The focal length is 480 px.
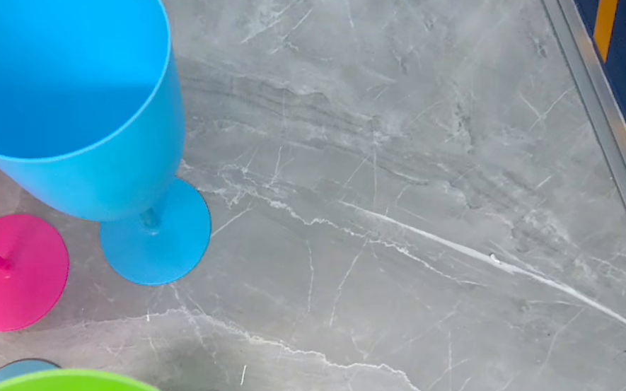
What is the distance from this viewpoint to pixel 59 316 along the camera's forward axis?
284mm

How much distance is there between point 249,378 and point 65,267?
0.14 m

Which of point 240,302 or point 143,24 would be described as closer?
point 143,24

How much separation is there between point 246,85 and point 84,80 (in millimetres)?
155

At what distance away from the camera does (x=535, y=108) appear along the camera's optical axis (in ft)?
1.25

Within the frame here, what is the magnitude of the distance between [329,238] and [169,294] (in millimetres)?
113

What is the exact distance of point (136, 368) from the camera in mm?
277

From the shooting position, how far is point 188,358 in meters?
0.28

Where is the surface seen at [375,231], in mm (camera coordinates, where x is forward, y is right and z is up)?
(331, 40, -25)

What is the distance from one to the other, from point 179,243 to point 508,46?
28.5 centimetres

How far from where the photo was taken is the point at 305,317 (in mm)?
302

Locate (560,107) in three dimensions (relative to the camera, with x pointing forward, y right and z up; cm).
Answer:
(38.4, 17.7, 5.6)

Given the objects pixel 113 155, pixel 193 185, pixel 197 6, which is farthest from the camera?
pixel 197 6

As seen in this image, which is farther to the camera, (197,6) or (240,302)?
(197,6)

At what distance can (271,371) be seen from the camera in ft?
0.94

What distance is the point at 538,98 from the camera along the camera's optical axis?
0.39 meters

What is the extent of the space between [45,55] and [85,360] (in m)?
0.17

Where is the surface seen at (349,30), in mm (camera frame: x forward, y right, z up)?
(392, 25, 116)

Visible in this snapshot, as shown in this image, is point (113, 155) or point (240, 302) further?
point (240, 302)

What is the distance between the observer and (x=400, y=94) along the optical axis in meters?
0.38

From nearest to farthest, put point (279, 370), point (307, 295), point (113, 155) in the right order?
1. point (113, 155)
2. point (279, 370)
3. point (307, 295)

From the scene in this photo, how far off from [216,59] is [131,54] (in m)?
0.16

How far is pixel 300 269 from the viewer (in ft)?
1.03
